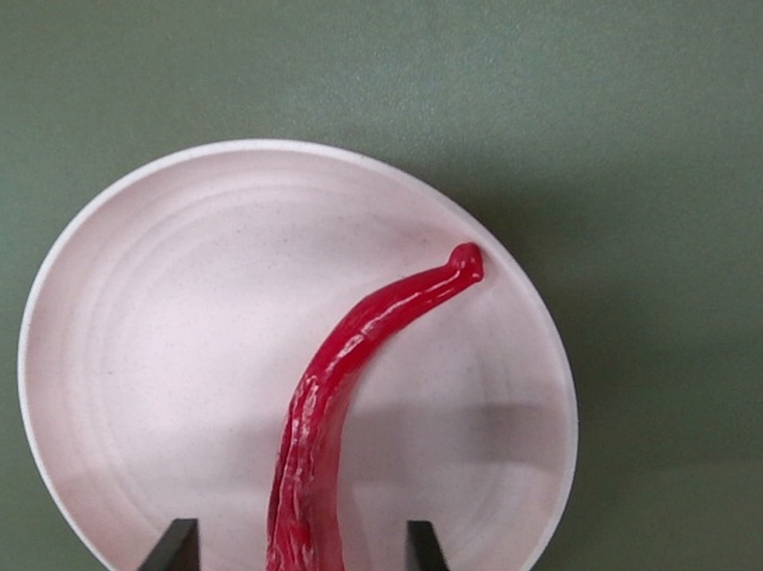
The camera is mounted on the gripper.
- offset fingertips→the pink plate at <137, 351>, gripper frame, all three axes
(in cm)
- Left: 6 centimeters, then up: 6 centimeters, then forward: 4 centimeters
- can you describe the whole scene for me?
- a round, pale pinkish plate rests on a plain dull green surface, and a long, glossy red chili pepper lies on it, running off the bottom of the picture. two dark gripper tips poke in at the bottom edge, one on each side of the pepper. soft shadows fall across the plate and on the surface to its right.
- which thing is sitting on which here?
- the red chili pepper is on the pale pink plate.
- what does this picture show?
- a shiny, curved red chili pepper lying on a pale pinkish plate on a green surface, with dark gripper tips at the bottom edge.
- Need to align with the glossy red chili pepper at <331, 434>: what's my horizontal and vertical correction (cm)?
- Right: 1 centimeter, then up: 3 centimeters
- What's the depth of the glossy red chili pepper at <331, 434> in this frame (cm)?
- Approximately 19 centimeters
